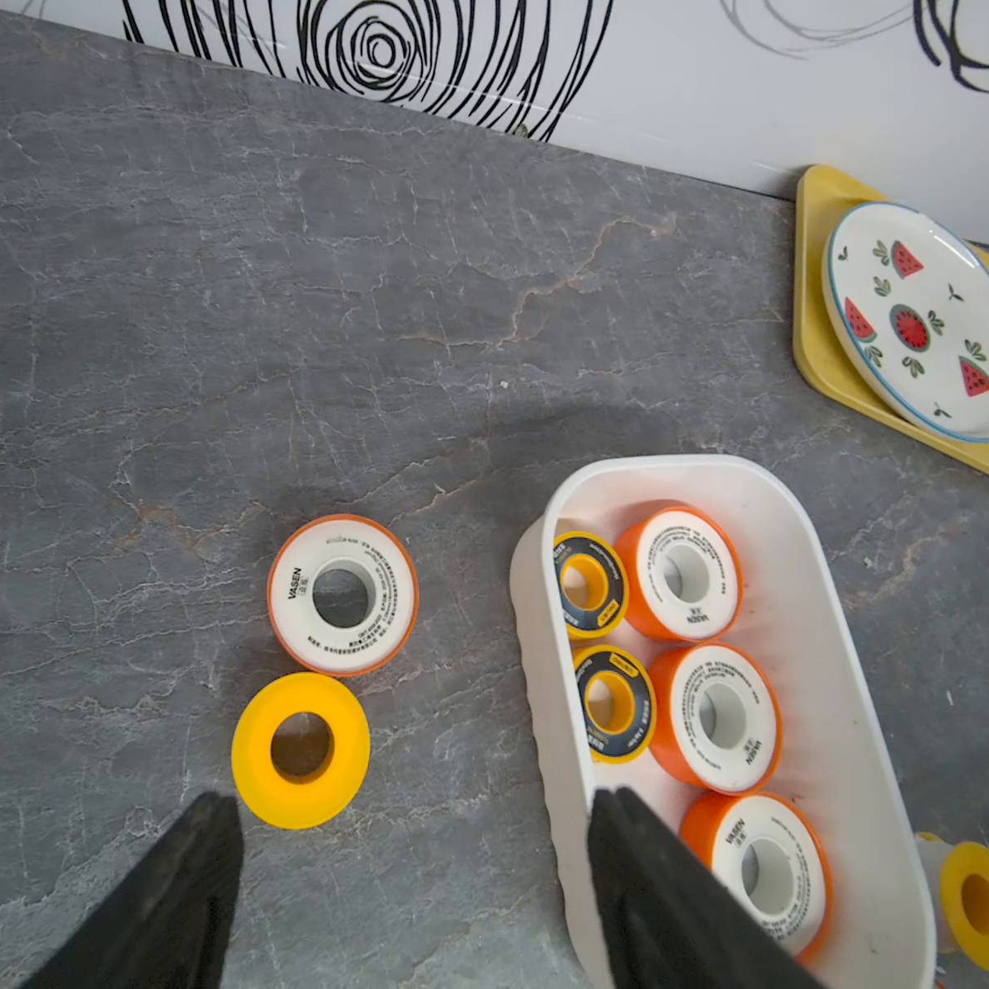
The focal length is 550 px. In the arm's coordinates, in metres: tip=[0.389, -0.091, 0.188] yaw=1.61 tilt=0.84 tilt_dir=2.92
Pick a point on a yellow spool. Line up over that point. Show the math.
Yellow spool: pixel (295, 801)
Spot straight below the gripper: (307, 745)
Offset right in the image ≈ -0.006 m
Offset up in the image ≈ -0.019 m
Image right, in the arm's axes = (cos(yaw), sin(yaw)) = (cos(1.61), sin(1.61)) = (-0.039, 0.999)
Image up, in the arm's axes = (-sin(yaw), cos(yaw)) = (-0.999, -0.039)
Move = offset right × image right + offset up × image up = -0.006 × (-0.039, 0.999) + (-0.019) × (-0.999, -0.039) = (0.019, -0.005) m
New position = tip + move = (0.389, -0.091) + (0.019, -0.005) = (0.408, -0.096) m
Length of the move = √(0.019² + (-0.005)²) = 0.01965 m
Lined up before the move (within 0.02 m)? 0.01965 < 0.02, so yes
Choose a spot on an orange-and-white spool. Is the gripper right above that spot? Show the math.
Orange-and-white spool: pixel (674, 550)
Spot straight below the gripper: (307, 745)
Offset right in the image ≈ 0.200 m
Offset up in the image ≈ 0.093 m
Image right, in the arm's axes = (cos(yaw), sin(yaw)) = (cos(1.61), sin(1.61)) = (-0.039, 0.999)
Image up, in the arm's axes = (-sin(yaw), cos(yaw)) = (-0.999, -0.039)
Move = offset right × image right + offset up × image up = 0.200 × (-0.039, 0.999) + 0.093 × (-0.999, -0.039) = (-0.101, 0.196) m
New position = tip + move = (0.389, -0.091) + (-0.101, 0.196) = (0.288, 0.105) m
Length of the move = √((-0.101)² + 0.196²) = 0.220 m
Lined up (within 0.02 m)? 0.220 ≥ 0.02, so no
